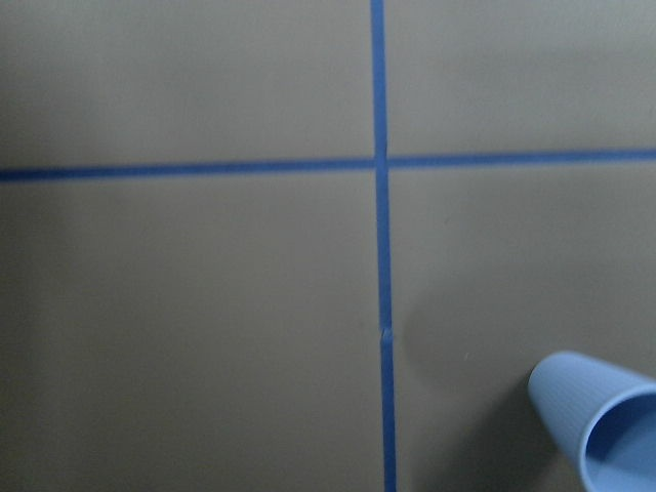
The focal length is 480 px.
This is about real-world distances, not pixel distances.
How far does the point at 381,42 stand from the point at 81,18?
222 millimetres

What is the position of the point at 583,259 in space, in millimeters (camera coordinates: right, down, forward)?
(193, 8, 360)

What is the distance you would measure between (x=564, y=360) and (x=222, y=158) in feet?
0.957

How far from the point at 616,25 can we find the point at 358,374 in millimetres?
322

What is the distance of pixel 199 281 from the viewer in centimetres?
36.5

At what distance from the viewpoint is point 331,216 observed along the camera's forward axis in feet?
1.181

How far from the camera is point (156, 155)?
1.174ft

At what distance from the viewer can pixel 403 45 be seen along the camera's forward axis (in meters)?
0.349

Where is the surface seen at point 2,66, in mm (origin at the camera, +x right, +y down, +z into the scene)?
(-243, -136, 353)

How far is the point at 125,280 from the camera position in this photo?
14.41 inches

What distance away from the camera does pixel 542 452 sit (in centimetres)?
37.3

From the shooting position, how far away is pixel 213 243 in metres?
0.363

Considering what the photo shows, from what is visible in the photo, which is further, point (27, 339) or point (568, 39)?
point (27, 339)

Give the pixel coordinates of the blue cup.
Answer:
(605, 422)

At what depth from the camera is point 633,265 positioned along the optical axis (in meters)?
0.359

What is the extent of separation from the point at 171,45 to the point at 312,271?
7.74 inches

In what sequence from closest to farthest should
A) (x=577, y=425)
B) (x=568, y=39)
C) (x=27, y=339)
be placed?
(x=577, y=425)
(x=568, y=39)
(x=27, y=339)
